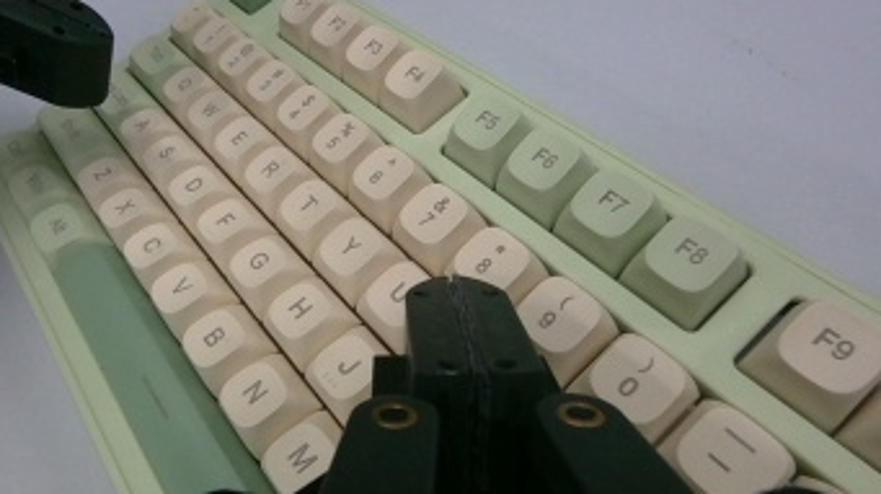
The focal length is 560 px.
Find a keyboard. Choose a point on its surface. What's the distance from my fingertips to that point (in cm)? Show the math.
Where the fingertips would meet: pixel (446, 330), depth: about 11.2 cm
Keyboard: pixel (577, 182), depth: about 12.3 cm
Ahead = object depth - fingertip depth = 12.3 - 11.2 = 1.1 cm
Right of the fingertips: about 3.0 cm
Down from the fingertips: about -3.2 cm
Distance = sqrt(ahead^2 + right^2 + down^2) = sqrt(1.1^2 + 3.0^2 + (-3.2)^2) = 4.5 cm
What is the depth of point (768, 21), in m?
0.19
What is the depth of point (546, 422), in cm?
6.7
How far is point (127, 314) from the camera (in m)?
0.14
